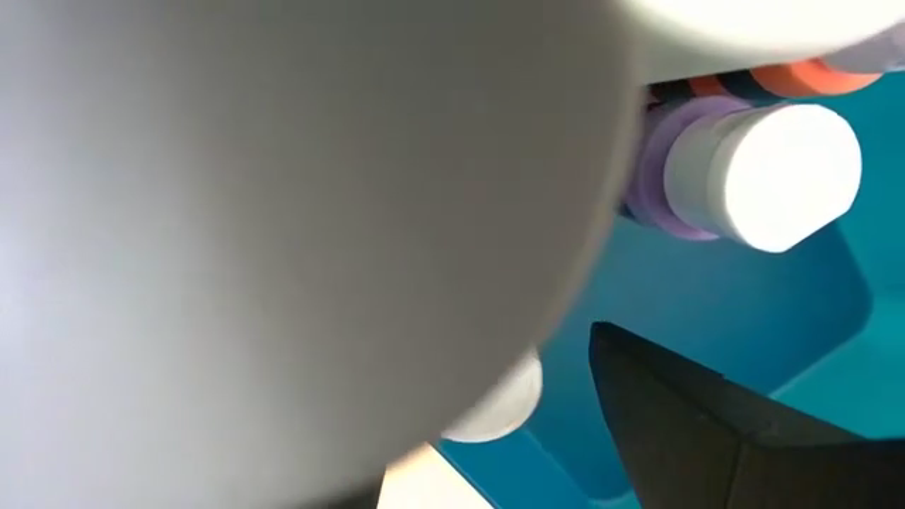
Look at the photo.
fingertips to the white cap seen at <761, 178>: 0.06 meters
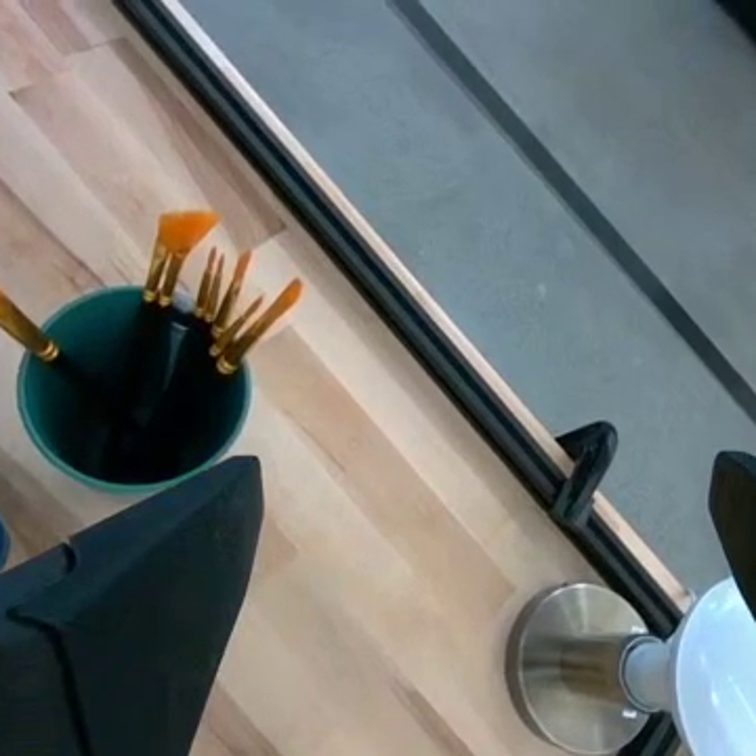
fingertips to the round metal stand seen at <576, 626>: 0.36 meters
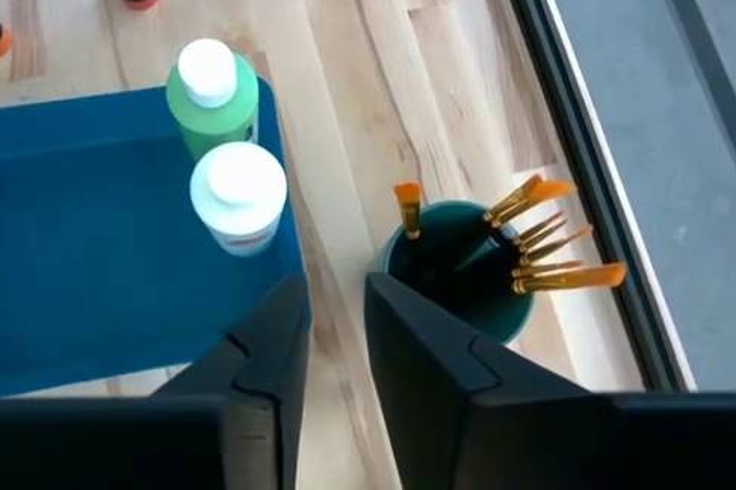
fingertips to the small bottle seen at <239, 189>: 0.13 meters
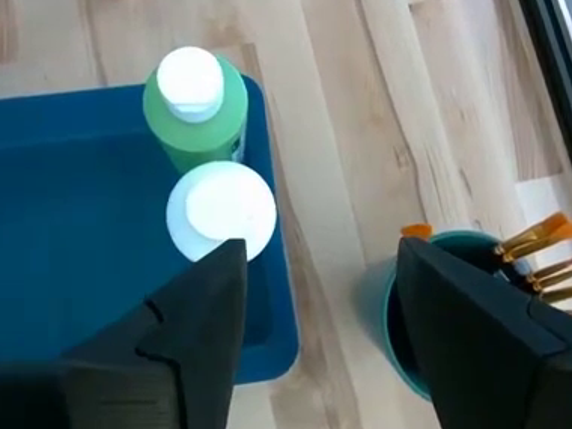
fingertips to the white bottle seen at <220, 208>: 0.09 meters
